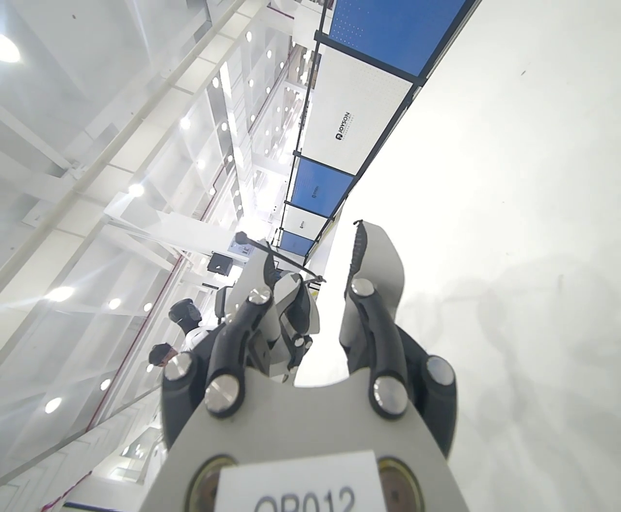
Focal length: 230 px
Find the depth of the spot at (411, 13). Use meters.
It's about 1.615 meters away.
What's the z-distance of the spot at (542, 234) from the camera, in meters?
Somewhere near 0.124 meters.
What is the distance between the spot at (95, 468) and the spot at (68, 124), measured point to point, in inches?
About 236.1 inches apart.
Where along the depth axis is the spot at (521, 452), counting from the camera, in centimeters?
9.9 centimeters.
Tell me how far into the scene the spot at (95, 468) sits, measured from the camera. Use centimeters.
Maybe 393.9 centimeters.
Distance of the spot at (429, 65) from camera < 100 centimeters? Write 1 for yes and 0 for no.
0
